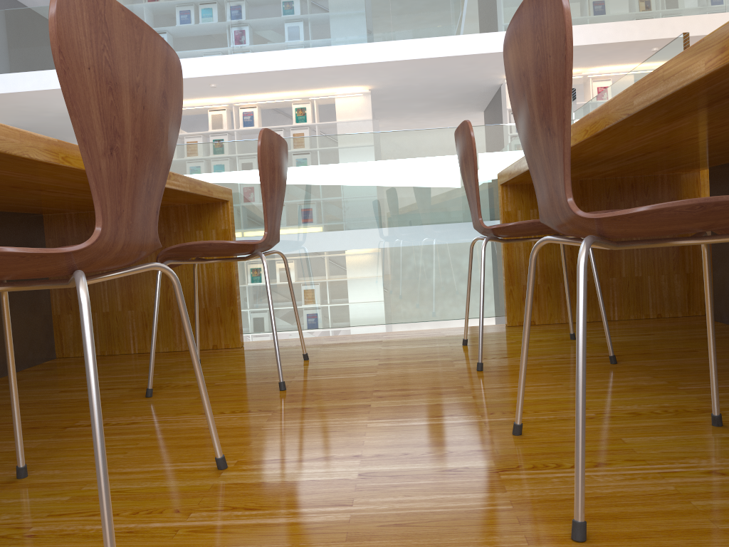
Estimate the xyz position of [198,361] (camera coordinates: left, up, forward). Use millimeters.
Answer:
(277, -147, 1052)

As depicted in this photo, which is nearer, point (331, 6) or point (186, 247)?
point (186, 247)

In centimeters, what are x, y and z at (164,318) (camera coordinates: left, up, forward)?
(76, -17, 241)

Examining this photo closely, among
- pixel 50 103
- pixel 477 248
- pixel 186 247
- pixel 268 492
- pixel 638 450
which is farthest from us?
pixel 50 103

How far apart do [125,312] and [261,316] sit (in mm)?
515

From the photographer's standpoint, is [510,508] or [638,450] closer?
[510,508]

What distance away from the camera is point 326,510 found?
0.90 meters

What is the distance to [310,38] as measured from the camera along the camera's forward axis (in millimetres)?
7157

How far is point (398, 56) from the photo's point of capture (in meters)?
7.01

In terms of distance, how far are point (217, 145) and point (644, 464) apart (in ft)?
6.49

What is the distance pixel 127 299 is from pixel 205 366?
56 centimetres

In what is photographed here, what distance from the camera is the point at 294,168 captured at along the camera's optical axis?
2496 mm

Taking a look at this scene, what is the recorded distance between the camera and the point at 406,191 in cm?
251

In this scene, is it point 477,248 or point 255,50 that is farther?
point 255,50

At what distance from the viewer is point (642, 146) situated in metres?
1.50

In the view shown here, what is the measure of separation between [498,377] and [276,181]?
2.66 feet

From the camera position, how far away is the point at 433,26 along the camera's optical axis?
7.07 m

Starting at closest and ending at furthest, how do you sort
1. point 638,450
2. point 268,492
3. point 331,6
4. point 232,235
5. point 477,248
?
point 268,492 → point 638,450 → point 232,235 → point 477,248 → point 331,6

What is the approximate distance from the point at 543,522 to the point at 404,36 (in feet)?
22.8

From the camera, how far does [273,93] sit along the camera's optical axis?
26.8 feet

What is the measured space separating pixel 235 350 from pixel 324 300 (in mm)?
411

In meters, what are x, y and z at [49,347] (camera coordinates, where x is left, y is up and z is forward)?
(1.20, -0.28, 2.40)

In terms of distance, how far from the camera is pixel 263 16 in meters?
7.17
